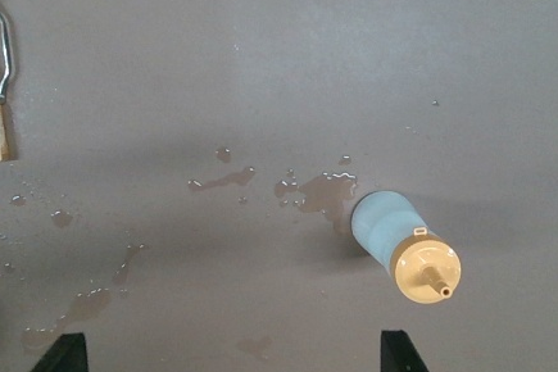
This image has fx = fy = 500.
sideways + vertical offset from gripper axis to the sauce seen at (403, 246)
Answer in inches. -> It's 4.8 inches right and 1.6 inches down.
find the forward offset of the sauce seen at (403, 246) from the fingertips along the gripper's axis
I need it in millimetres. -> About 232 millimetres, forward only.
